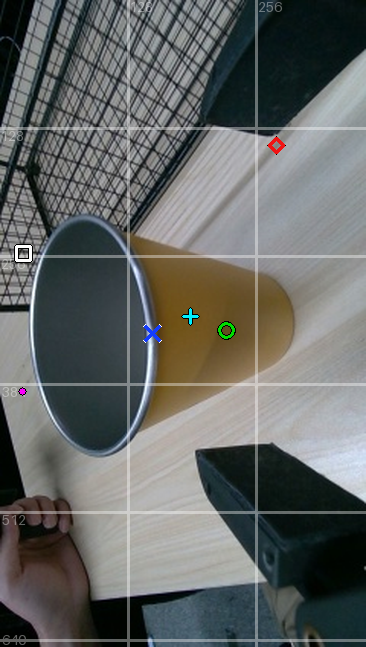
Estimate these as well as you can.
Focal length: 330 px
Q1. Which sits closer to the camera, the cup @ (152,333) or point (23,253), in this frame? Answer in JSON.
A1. {"estimate": "cup @ (152,333)"}

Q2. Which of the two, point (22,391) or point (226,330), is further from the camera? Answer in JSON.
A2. {"estimate": "point (22,391)"}

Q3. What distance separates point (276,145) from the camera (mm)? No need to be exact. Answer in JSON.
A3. {"estimate_mm": 183}

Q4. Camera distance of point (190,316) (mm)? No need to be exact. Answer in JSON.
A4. {"estimate_mm": 109}

